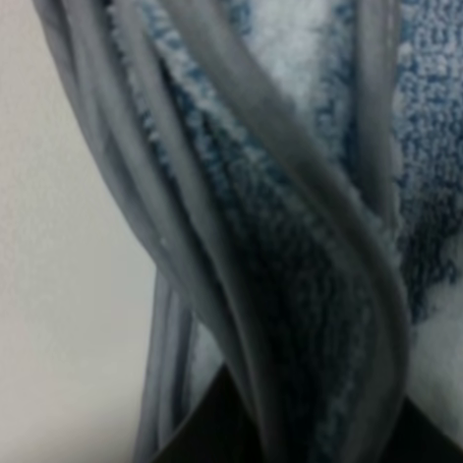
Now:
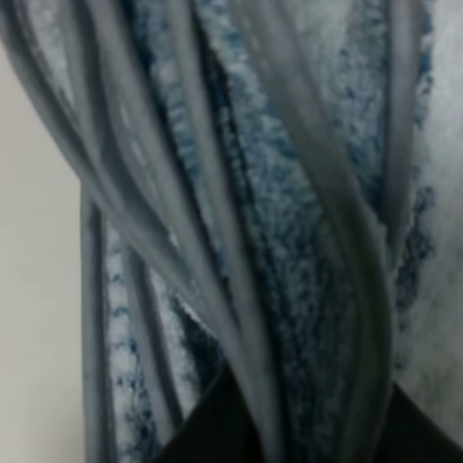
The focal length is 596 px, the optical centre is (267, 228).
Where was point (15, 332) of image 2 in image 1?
out of view
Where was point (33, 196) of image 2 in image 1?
out of view
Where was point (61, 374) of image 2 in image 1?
out of view
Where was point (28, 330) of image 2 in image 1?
out of view
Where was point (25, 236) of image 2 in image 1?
out of view
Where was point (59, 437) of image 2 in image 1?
out of view
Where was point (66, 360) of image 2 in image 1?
out of view
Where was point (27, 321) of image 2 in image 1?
out of view
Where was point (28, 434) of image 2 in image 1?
out of view
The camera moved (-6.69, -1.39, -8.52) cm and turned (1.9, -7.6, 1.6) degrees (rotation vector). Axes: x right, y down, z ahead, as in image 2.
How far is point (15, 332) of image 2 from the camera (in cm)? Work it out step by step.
Same point in image 1: out of view, so can't triangulate
Estimated depth ≈ 17.7 cm
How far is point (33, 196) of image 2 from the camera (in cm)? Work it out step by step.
Same point in image 1: out of view, so can't triangulate
Estimated depth ≈ 17.9 cm
